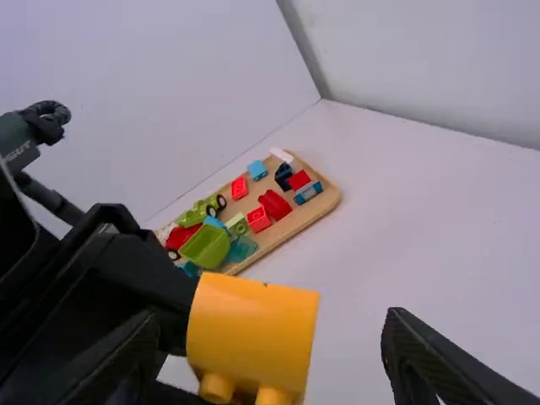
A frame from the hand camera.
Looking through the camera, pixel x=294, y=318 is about 8.0 cm away.
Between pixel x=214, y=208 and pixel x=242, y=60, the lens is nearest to pixel x=214, y=208.
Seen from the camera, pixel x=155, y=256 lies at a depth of 12.1 cm.
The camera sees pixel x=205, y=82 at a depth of 73.0 cm.
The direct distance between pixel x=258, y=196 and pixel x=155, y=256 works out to 49.3 cm.
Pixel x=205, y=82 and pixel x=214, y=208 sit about 30.3 cm from each other.
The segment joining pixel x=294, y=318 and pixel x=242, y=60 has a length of 75.0 cm.
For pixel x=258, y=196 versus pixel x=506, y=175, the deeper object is pixel x=258, y=196.
